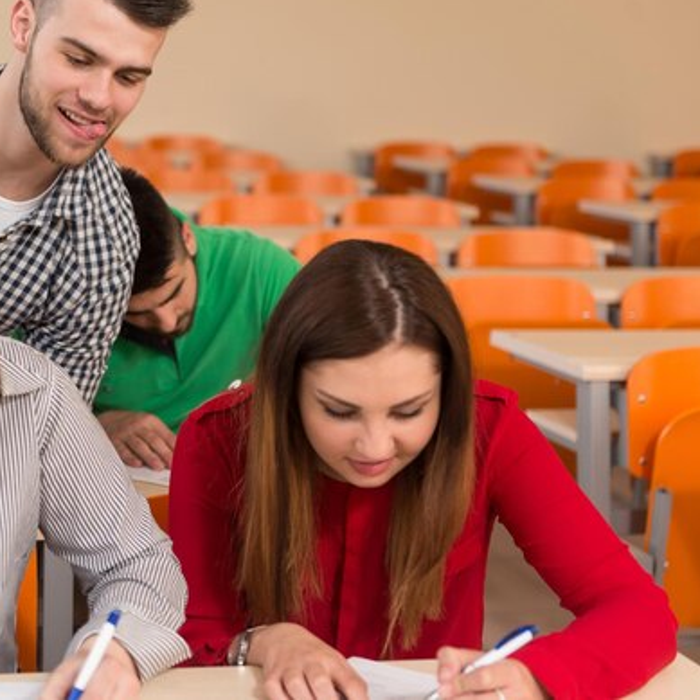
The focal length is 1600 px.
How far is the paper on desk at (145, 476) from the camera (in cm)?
263.5
